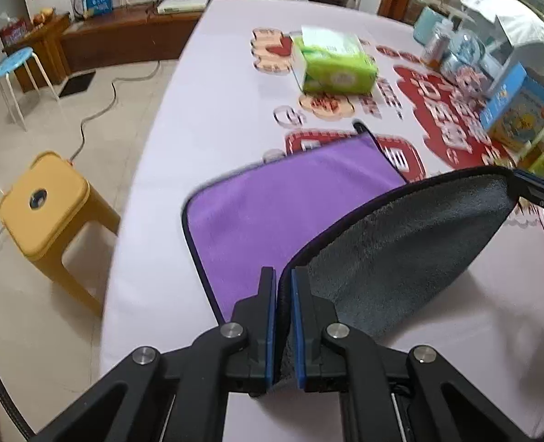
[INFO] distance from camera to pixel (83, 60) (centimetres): 152.5
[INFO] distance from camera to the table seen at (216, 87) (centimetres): 42.2
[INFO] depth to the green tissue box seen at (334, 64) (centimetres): 39.0
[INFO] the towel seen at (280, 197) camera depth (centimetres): 32.4
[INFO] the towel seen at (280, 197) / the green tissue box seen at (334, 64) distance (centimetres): 24.6
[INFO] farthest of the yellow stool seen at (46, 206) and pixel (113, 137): pixel (113, 137)
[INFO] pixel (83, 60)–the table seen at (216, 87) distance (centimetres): 200.0
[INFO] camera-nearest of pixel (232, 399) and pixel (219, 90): pixel (232, 399)
